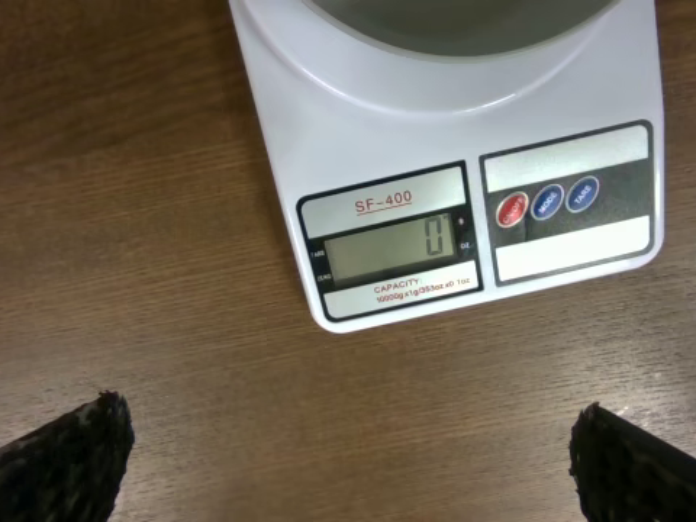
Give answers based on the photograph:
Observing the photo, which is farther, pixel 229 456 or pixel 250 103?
pixel 229 456

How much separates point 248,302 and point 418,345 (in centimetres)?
8.2

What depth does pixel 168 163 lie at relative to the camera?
20.7cm

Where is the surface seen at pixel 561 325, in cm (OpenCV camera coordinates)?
(10.0, 3.0, 21.7)

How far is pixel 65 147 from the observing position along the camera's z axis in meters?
0.207

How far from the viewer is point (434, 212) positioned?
189 millimetres

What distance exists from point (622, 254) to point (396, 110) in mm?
113

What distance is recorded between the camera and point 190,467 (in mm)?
236

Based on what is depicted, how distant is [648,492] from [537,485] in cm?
18.4

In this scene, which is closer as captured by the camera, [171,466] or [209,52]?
[209,52]

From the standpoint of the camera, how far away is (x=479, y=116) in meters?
0.177

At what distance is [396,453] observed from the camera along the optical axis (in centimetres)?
23.2

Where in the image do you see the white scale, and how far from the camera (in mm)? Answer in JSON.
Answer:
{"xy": [374, 132], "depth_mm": 178}

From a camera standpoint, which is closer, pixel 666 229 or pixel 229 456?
pixel 666 229

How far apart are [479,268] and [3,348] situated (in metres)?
0.224

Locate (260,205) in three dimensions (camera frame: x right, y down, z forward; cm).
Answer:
(-3.9, -2.5, 21.0)

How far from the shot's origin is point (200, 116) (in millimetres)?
203

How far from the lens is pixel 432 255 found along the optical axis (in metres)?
0.195
